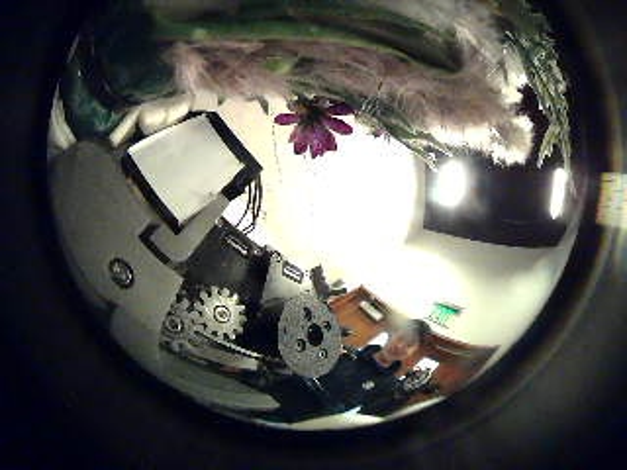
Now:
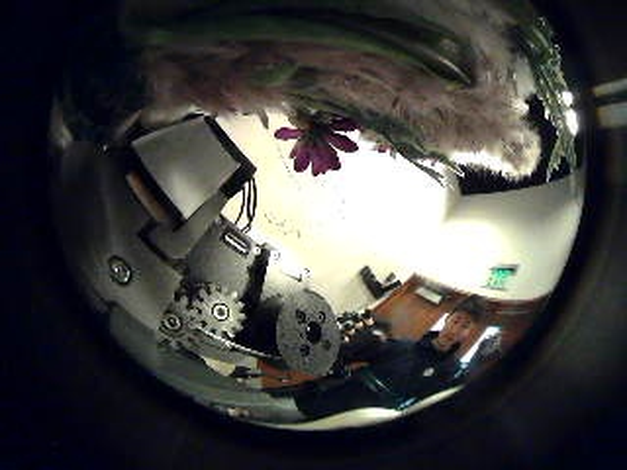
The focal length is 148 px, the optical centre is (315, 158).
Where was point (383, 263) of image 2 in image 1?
[334, 267]
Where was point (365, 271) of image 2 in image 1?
[317, 270]
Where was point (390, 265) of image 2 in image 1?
[341, 271]
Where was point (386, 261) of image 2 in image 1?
[340, 266]
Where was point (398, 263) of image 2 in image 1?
[350, 271]
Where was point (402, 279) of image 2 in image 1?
[349, 287]
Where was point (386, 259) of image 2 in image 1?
[341, 264]
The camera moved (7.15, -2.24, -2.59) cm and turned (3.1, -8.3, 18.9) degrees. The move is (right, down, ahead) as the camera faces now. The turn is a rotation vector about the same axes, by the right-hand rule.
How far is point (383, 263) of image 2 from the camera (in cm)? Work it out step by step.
Same point in image 1: (334, 267)
Lens distortion: too large to triangulate
Estimated depth ≈ 106.0 cm
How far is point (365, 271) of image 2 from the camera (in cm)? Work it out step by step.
Same point in image 1: (317, 270)
Lens distortion: too large to triangulate
Estimated depth ≈ 100.2 cm
